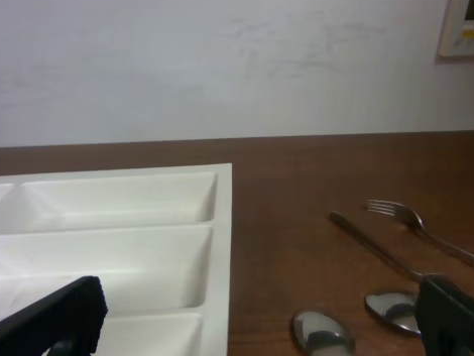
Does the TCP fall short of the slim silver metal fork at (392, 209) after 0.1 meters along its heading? Yes.
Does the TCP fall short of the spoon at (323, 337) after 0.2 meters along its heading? No.
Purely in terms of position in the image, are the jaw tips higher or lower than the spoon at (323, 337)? Higher.
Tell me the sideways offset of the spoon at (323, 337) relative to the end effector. Right 5.4 centimeters.
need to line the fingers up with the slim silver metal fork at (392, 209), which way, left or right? Right.
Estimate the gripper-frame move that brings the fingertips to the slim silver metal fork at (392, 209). Right 16.9 centimeters, then down 14.0 centimeters, then forward 28.3 centimeters.
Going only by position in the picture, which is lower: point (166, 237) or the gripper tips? The gripper tips.
